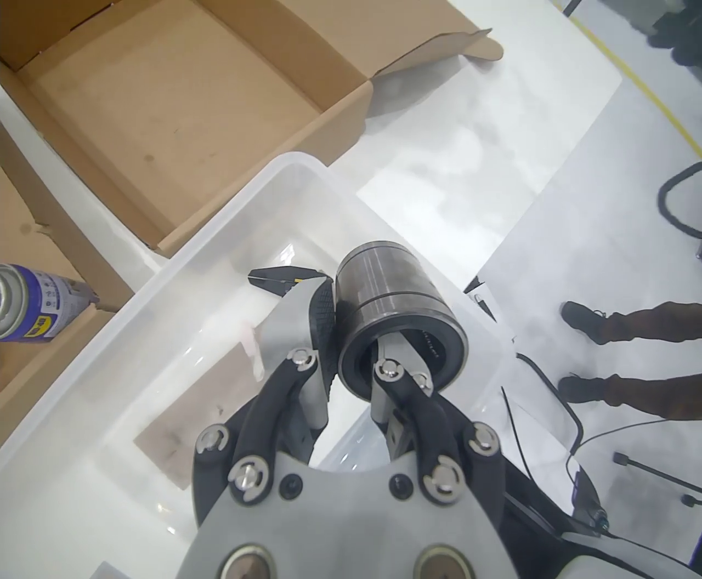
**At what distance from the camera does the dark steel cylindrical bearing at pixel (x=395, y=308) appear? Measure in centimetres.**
10.4

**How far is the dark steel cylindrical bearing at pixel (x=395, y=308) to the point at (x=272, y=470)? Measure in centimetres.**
6.8

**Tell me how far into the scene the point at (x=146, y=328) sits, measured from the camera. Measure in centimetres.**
21.9

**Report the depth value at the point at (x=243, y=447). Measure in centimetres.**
6.8

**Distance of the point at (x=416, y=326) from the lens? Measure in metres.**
0.107

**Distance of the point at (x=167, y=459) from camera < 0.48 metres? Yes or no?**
yes

